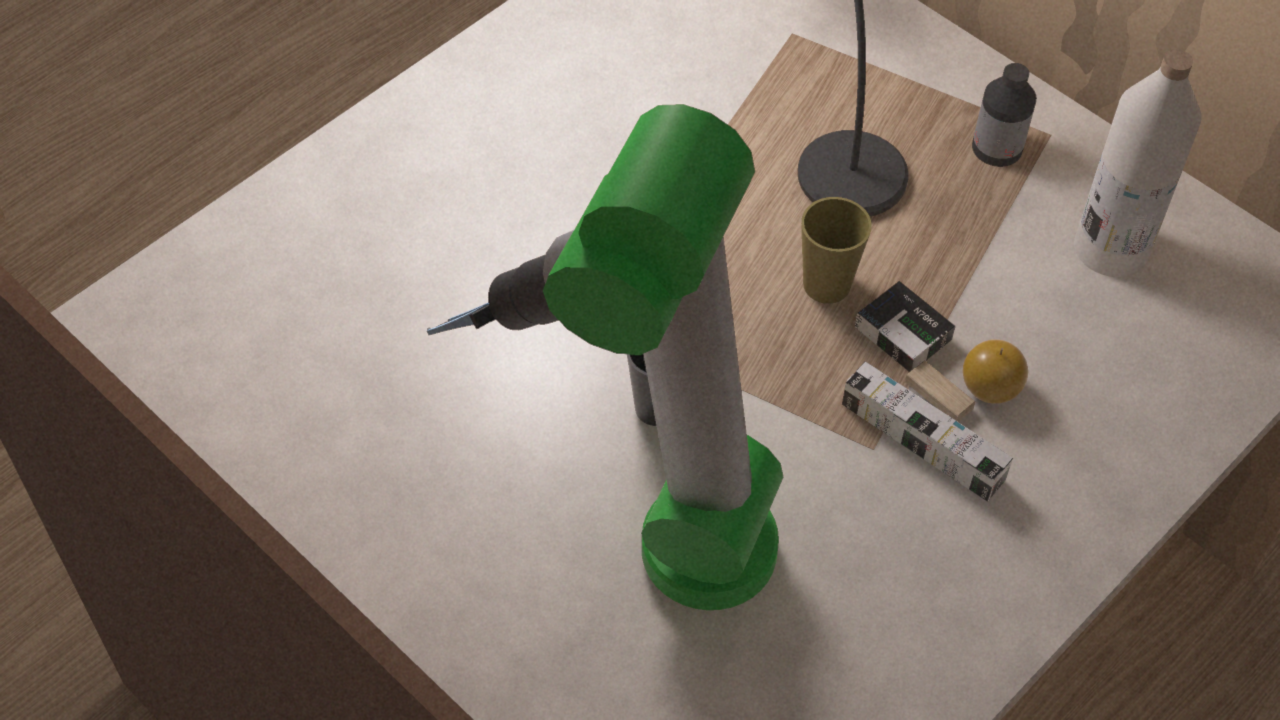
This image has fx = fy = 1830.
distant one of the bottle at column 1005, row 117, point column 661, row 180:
the bottle at column 1005, row 117
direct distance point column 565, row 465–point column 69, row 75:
6.1 feet
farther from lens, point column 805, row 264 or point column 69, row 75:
point column 69, row 75
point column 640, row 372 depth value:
6.3 feet
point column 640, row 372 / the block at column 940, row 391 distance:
1.1 feet
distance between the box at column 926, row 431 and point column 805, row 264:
0.8 feet
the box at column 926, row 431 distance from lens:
6.4 feet
